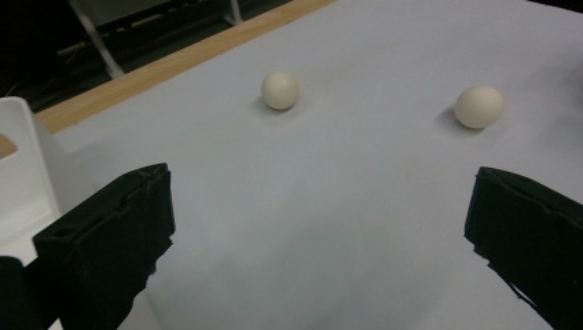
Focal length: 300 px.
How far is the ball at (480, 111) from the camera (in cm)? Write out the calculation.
Physical span ≈ 3.8 cm
Edges: (480, 85), (480, 128)
Span in the image = 128 − 85 = 43 px
Depth = focal length × physical span / span in the image = 300 × 3.8 / 43 = 26.5 cm
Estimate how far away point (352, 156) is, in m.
0.278
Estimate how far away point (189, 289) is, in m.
0.209
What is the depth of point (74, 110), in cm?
39.1
